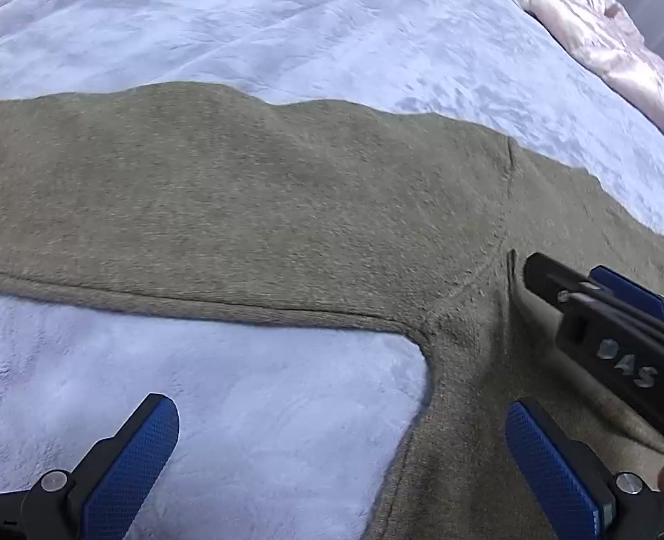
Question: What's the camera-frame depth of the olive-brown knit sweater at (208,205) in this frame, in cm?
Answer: 16.7cm

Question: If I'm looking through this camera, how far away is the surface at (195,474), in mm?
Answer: 118mm

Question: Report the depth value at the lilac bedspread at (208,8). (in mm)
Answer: 263mm

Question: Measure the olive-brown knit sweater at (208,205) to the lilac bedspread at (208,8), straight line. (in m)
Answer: 0.218m

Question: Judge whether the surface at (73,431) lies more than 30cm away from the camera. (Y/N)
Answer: N

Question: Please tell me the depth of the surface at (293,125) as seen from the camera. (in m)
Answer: 0.209m

